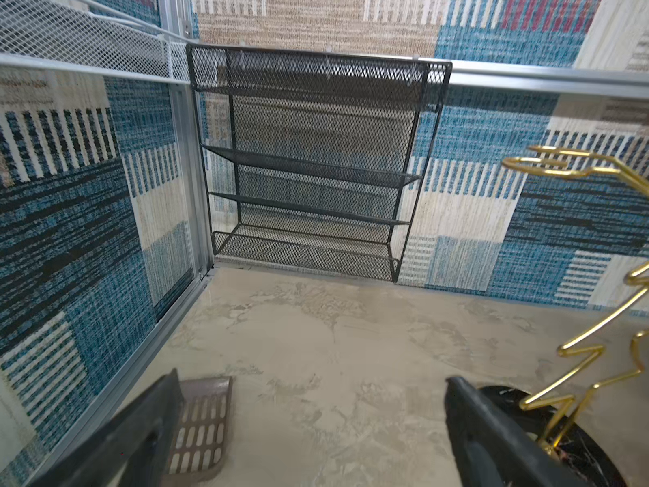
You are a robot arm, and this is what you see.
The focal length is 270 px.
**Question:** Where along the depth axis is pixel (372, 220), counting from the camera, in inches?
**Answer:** 21.2

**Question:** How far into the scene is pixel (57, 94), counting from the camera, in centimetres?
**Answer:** 27.8

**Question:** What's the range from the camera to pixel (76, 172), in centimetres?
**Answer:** 31.1

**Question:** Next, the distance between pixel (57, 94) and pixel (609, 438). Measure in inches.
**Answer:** 29.4

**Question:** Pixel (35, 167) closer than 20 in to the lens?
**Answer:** Yes.

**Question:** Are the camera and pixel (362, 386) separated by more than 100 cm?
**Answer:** No.

